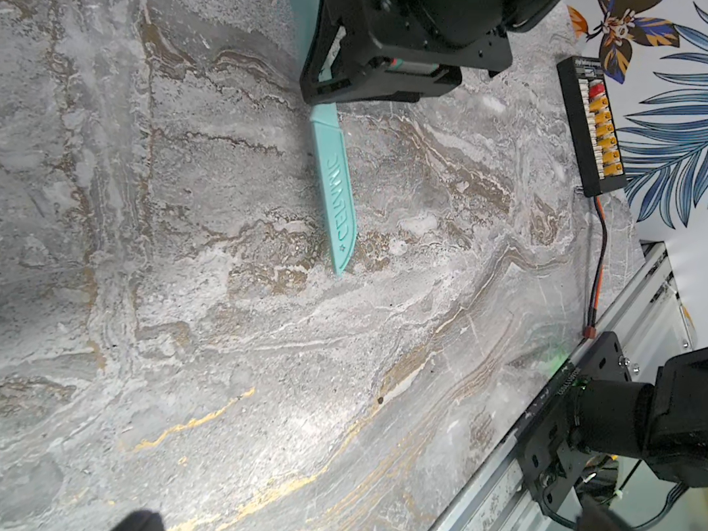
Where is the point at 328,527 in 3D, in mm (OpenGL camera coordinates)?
(-15, -149, -263)

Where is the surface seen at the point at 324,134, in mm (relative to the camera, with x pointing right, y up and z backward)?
(-18, 79, -293)

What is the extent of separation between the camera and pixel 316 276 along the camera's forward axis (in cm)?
28.1

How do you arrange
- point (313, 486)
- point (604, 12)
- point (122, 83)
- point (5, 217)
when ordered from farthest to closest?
point (604, 12), point (313, 486), point (122, 83), point (5, 217)

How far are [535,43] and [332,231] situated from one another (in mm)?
335

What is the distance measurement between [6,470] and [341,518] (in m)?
0.17

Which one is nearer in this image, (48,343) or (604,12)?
(48,343)

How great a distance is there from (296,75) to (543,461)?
0.35 meters

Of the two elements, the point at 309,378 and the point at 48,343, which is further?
the point at 309,378

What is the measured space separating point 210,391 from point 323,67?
0.18 m

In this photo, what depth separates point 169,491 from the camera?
0.721ft

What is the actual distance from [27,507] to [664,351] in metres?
0.65

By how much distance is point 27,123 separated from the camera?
8.27 inches

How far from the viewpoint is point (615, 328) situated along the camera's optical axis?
1.598 feet

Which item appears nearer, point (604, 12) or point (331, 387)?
point (331, 387)

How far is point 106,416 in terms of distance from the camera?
0.21 metres

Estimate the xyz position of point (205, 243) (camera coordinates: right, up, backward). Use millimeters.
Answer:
(-80, 11, -246)

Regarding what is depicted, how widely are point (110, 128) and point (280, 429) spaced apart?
6.81 inches

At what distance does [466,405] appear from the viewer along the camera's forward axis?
0.34 meters

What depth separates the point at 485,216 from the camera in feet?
1.25

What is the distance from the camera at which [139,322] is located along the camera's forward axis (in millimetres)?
223

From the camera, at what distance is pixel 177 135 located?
0.25m

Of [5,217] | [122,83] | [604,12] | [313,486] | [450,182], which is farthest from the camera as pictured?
[604,12]
